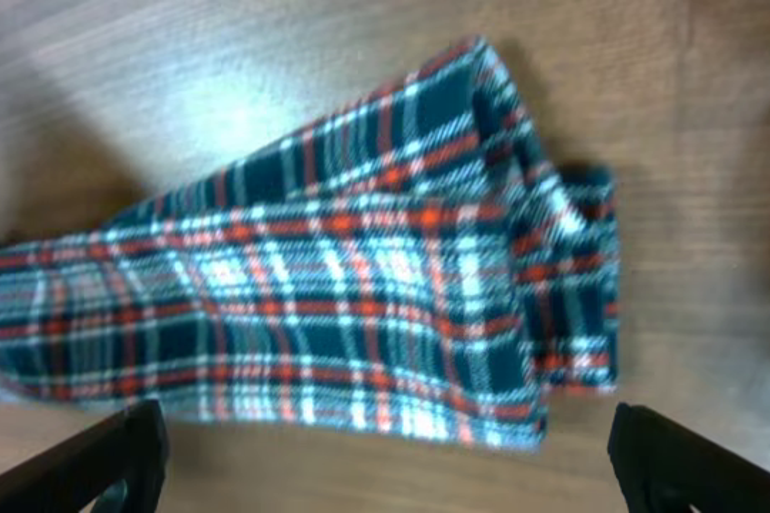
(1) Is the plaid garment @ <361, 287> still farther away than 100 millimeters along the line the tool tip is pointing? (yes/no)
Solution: No
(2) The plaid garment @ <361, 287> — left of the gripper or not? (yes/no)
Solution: Yes
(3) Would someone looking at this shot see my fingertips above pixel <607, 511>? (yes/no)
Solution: Yes
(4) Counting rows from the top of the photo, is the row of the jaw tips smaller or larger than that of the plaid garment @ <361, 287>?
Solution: Larger
